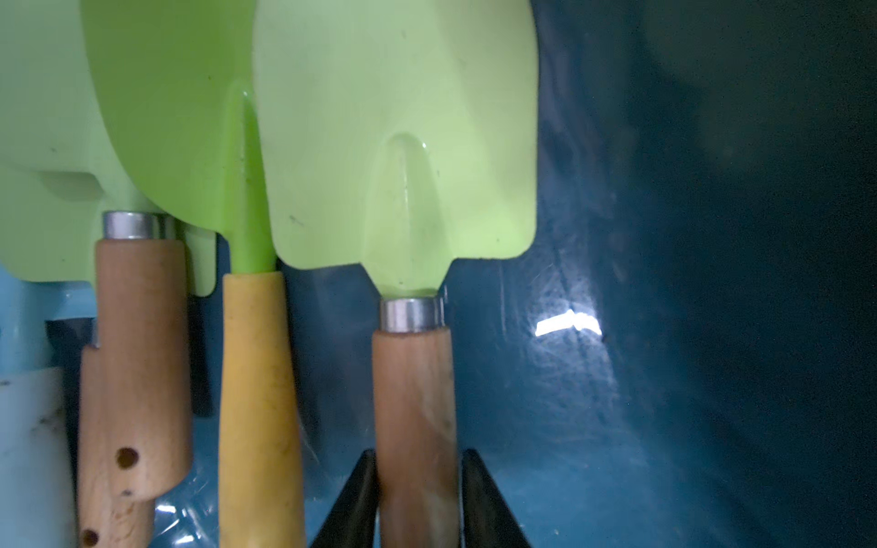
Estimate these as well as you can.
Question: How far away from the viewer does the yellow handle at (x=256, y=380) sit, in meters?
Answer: 0.091

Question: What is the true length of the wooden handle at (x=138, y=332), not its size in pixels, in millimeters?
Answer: 80

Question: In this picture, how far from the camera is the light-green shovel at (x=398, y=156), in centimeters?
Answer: 8.0

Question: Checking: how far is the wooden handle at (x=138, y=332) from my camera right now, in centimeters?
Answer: 9.4

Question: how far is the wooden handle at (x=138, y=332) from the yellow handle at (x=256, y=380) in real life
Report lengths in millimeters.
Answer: 40

